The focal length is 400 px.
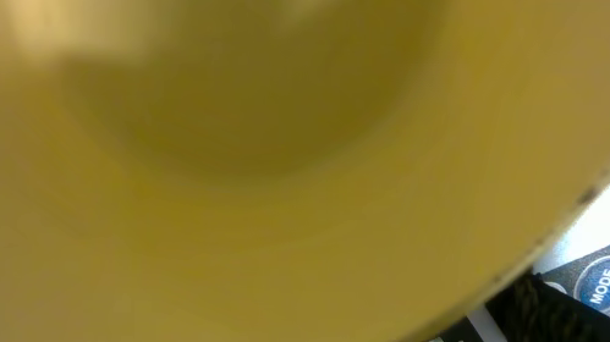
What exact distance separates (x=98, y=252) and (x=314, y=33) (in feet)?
0.181

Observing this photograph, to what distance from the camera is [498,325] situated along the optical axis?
0.317 feet

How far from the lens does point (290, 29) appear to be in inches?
3.15

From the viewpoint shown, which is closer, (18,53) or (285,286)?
(285,286)

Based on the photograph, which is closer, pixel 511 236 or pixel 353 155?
pixel 511 236

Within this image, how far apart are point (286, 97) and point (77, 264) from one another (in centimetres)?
4.8

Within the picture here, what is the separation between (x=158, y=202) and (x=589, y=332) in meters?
0.082

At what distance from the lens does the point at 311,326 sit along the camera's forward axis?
0.138 feet

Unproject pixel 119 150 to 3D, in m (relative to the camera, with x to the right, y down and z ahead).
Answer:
(-0.038, -0.004, 0.082)

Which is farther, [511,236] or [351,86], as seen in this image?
[351,86]

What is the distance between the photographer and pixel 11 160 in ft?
0.231

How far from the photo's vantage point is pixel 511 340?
0.300 ft

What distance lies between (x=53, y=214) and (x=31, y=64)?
0.034m

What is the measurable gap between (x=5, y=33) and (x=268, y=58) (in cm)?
5.1

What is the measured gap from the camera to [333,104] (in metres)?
0.080

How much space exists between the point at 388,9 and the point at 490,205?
0.050 metres

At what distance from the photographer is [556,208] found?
30 millimetres

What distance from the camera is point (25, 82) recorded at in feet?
0.260

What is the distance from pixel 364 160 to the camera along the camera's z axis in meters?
0.069

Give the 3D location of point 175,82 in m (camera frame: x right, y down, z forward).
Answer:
(-0.028, -0.019, 0.087)

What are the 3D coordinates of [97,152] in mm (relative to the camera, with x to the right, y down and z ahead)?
(-41, -4, 80)
